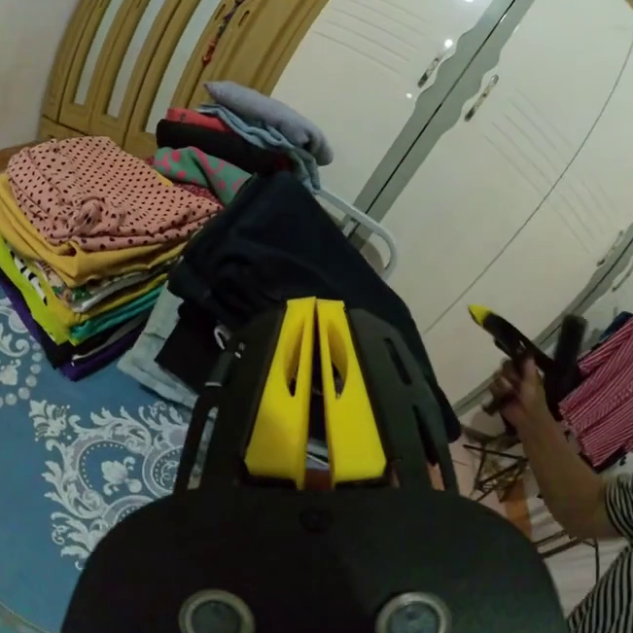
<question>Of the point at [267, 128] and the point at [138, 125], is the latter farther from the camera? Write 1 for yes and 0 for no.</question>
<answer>1</answer>
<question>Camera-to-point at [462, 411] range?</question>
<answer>1328 mm</answer>
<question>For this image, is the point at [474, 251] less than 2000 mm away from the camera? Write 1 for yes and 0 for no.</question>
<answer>1</answer>
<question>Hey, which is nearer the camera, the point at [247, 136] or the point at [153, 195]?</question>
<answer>the point at [153, 195]</answer>
